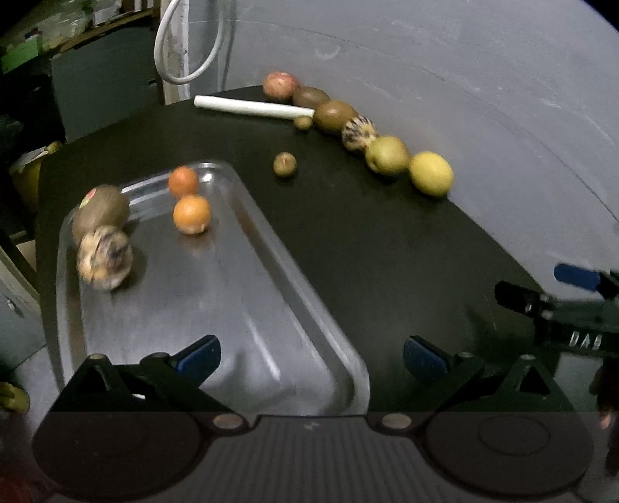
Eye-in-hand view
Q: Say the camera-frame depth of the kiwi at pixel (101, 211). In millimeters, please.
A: 199
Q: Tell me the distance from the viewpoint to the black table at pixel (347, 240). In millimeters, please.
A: 280
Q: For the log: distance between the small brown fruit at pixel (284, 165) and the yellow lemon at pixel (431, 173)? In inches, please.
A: 6.9
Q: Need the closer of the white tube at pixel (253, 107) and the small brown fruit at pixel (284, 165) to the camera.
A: small brown fruit
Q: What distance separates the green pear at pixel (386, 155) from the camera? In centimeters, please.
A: 31.8
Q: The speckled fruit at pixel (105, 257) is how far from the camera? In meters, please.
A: 0.175
